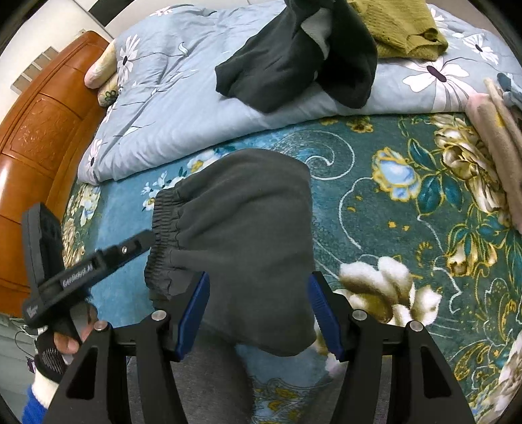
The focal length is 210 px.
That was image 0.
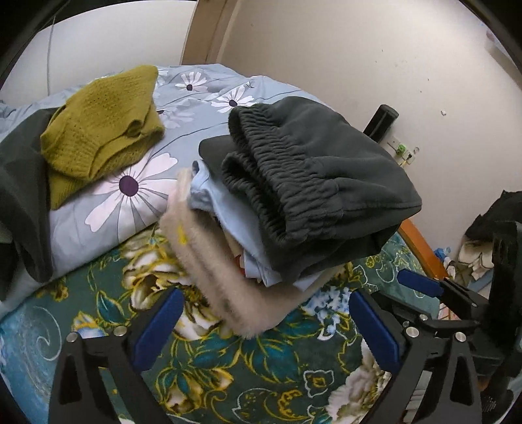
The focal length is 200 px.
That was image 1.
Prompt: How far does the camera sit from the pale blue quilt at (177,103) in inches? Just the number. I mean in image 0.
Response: 16.9

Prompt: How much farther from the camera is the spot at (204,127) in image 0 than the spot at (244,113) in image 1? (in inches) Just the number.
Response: 8.1

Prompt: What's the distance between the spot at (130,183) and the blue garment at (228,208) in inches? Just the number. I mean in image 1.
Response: 8.3

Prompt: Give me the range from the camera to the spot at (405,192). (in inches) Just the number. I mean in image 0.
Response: 8.8

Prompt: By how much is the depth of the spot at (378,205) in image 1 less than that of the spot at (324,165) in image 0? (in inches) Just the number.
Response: 5.6

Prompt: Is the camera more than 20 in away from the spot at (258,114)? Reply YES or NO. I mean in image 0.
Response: NO

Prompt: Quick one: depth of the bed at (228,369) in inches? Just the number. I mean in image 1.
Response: 8.3

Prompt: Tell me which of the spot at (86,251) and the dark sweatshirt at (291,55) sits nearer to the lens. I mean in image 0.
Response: dark sweatshirt at (291,55)

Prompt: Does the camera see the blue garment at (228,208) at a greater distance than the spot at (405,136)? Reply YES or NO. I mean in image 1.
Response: NO

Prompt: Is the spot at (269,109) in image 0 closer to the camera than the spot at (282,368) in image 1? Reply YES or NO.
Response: NO

